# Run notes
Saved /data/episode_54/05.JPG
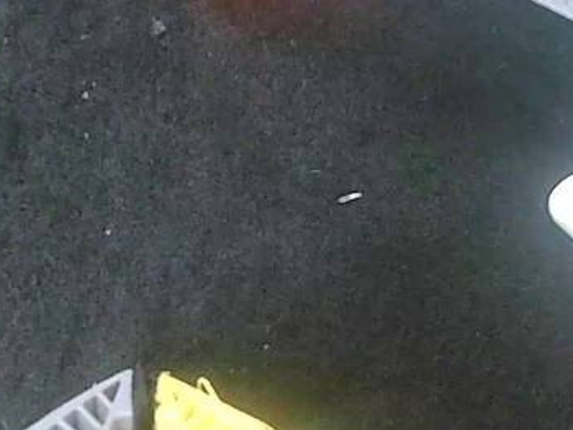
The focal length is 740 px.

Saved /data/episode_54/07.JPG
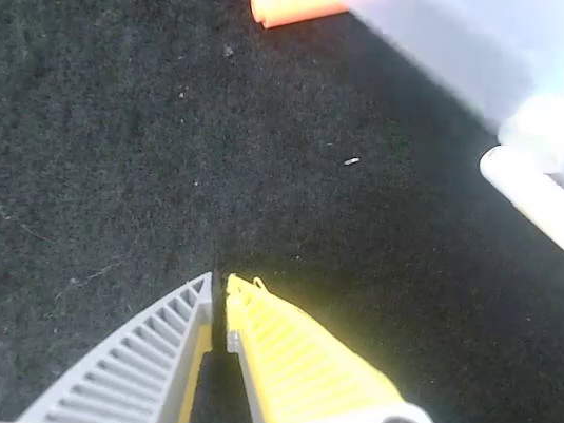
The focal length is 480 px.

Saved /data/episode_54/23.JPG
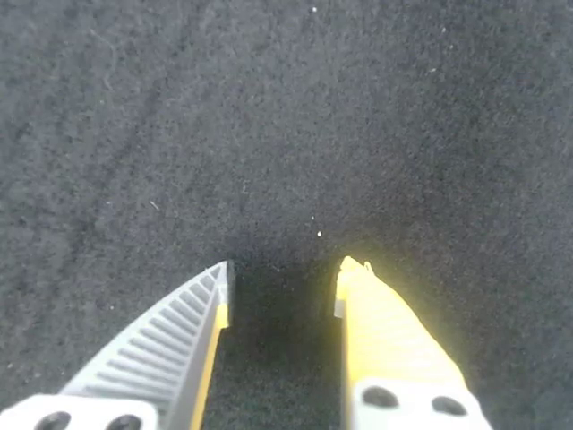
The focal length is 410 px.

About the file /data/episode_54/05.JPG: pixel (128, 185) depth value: 5.6 in
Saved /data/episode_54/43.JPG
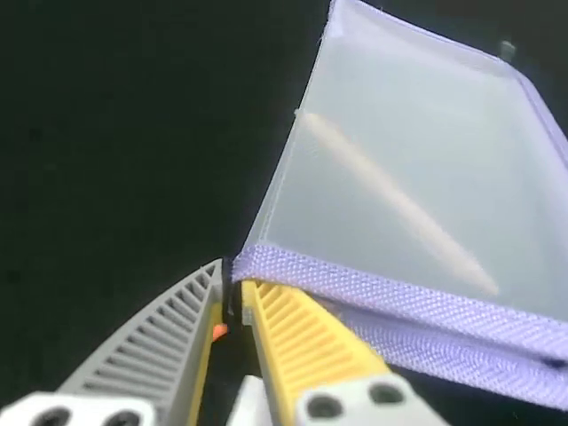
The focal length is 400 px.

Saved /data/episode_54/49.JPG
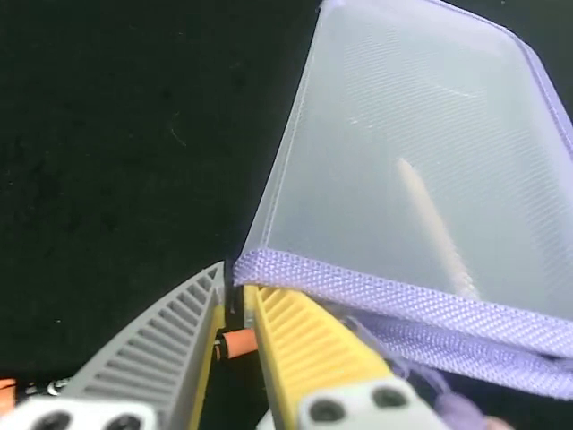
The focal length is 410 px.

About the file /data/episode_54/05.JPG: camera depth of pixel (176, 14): 5.8 in
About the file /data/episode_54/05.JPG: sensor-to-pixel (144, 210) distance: 5.5 in
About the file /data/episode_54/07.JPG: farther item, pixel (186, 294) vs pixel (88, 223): pixel (88, 223)
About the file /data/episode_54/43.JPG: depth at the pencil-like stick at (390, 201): 8.3 in
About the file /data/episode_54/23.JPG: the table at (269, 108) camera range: 5.3 in
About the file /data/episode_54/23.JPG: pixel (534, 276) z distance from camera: 5.7 in
